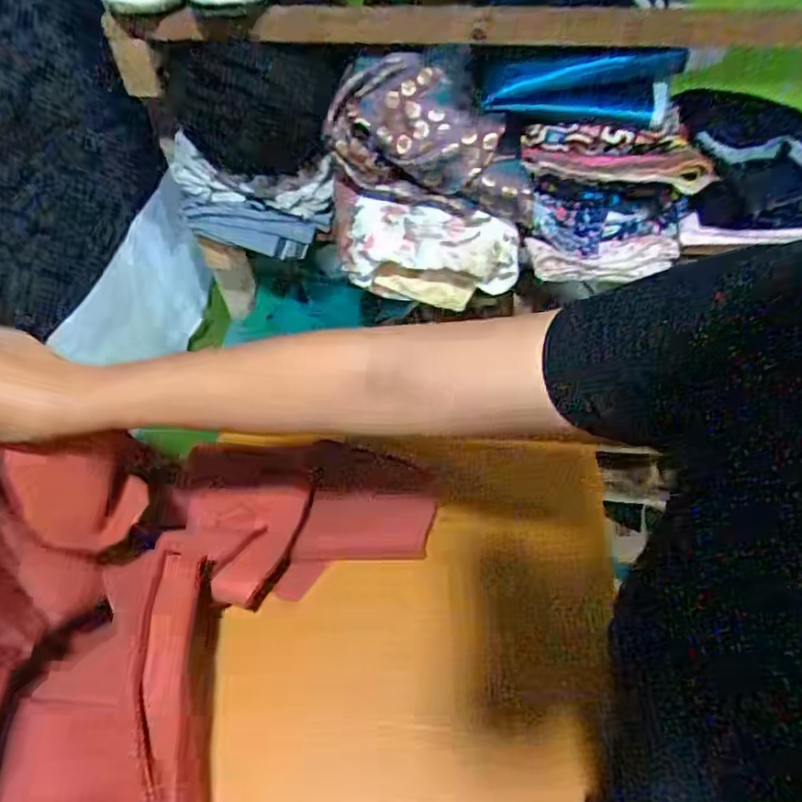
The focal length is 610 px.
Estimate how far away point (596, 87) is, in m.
0.605
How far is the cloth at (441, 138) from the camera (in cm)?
64.7
